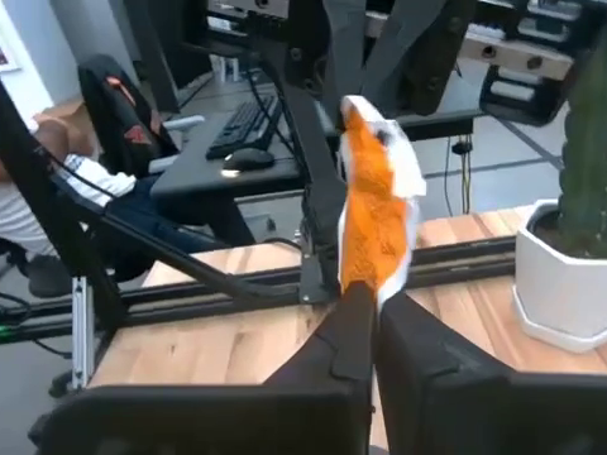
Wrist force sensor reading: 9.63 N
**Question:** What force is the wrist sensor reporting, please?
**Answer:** 9.63 N

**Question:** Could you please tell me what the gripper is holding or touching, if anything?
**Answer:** It appears to be holding a crumpled orange-and-white item between its dark fingers.

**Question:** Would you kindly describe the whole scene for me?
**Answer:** A wooden tabletop with dark metal rails and robotic hardware fills the foreground, with a green plant in a white faceted pot on the right. Behind it are a dark desk with a keyboard and mouse, and a black office chair. A person in a light top is partly visible at the left edge.

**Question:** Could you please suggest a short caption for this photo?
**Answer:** Robot workspace in an office

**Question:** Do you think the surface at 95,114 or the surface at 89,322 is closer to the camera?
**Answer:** surface at 89,322

